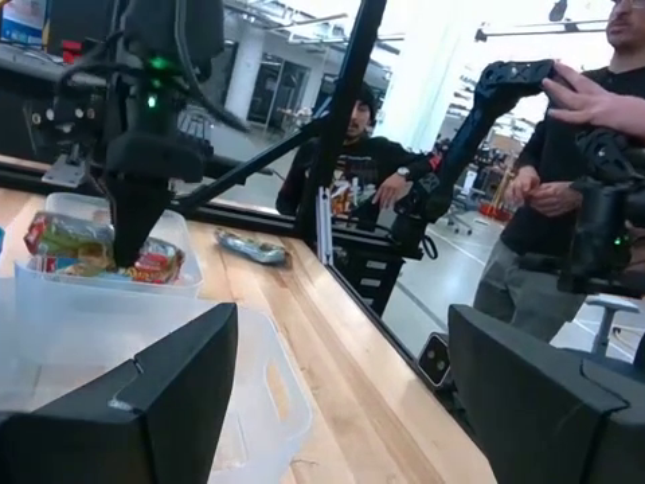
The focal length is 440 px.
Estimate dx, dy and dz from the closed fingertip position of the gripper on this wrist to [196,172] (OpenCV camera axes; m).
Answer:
(-0.102, -0.073, 0.220)

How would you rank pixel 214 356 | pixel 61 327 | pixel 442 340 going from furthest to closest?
pixel 442 340, pixel 61 327, pixel 214 356

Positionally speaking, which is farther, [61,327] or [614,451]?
[61,327]

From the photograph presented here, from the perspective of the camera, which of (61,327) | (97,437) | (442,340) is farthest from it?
(442,340)

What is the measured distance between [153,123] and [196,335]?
27.3 centimetres

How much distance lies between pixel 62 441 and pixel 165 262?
429 mm

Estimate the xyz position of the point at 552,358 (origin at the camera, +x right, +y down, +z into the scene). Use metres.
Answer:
(0.040, 0.020, 0.076)

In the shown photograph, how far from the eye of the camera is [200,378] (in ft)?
0.25

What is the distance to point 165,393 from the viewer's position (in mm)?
62

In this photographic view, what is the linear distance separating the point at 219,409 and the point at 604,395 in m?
0.07

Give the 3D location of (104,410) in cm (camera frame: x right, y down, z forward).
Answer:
(-2.9, 2.2, 5.5)

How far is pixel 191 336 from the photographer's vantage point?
82 millimetres

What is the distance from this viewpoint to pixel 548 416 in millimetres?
70

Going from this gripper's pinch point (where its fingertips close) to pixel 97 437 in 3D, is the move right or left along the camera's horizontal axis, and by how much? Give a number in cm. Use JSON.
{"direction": "left", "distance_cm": 2.9}

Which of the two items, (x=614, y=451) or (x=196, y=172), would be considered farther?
(x=196, y=172)

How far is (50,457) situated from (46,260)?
41.4 centimetres

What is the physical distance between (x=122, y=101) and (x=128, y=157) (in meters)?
0.05

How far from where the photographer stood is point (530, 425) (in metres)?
0.07

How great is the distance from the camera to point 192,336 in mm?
82

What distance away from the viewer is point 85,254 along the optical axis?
389mm

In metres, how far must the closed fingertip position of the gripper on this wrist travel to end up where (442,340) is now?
0.43

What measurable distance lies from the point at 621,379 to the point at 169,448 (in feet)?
0.23

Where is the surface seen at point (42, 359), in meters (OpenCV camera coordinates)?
(-0.218, 0.091, 0.325)

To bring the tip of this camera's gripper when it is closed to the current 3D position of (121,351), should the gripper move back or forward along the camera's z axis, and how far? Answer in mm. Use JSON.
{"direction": "forward", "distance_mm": 243}

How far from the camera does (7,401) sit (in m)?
0.28

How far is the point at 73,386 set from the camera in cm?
32.4
